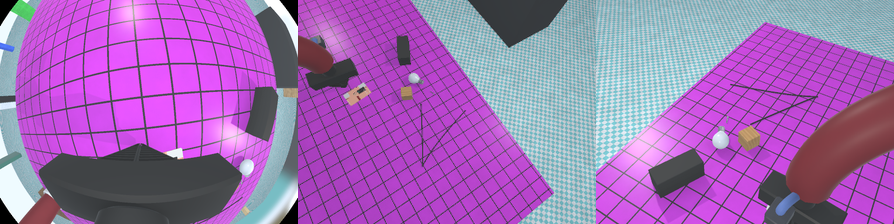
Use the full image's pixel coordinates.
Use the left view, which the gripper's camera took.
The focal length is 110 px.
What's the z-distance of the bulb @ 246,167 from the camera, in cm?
About 14 cm
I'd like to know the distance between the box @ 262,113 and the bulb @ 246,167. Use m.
About 0.12 m
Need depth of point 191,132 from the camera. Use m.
About 0.15 m
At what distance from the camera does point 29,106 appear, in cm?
About 14 cm
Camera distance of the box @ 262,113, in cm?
About 12 cm
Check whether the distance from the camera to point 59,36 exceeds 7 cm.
Yes
